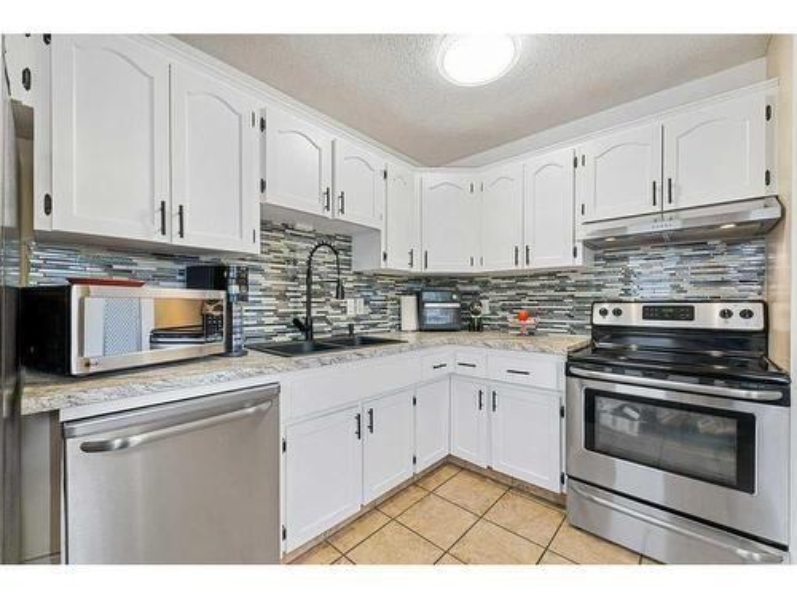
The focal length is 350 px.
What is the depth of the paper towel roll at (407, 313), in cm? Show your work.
Edges: (408, 294), (409, 332)
Real size ≈ 29.2 cm
Apparent size = √((409 - 408)² + (332 - 294)²) = 38 px
Distance = focal length × real size / apparent size = 350 × 29.2 / 38 = 268.9 cm
